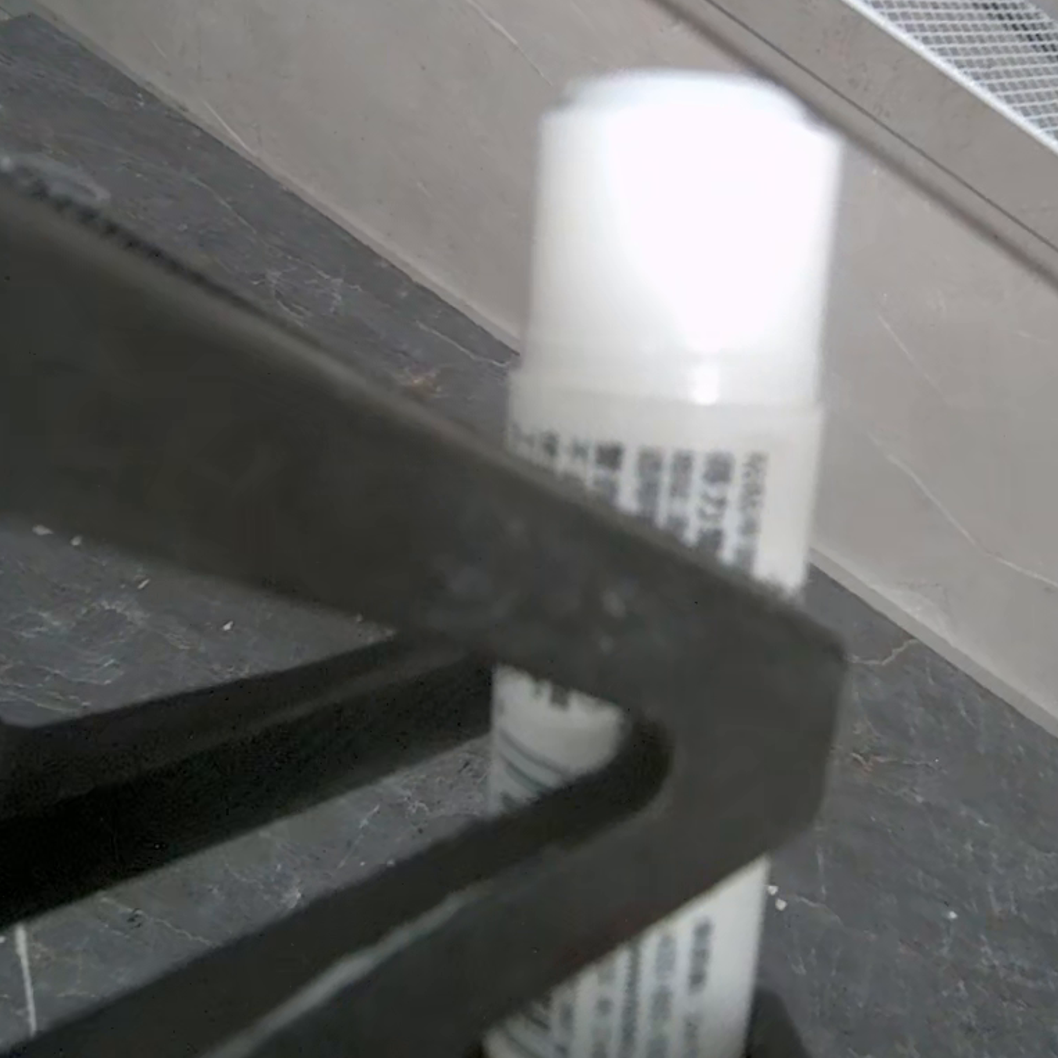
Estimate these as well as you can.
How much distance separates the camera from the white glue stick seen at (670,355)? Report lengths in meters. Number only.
0.064
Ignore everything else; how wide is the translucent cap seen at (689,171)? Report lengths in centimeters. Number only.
2.1
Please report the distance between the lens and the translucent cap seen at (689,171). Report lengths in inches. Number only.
2.5
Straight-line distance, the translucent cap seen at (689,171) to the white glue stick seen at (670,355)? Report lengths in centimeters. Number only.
1.2
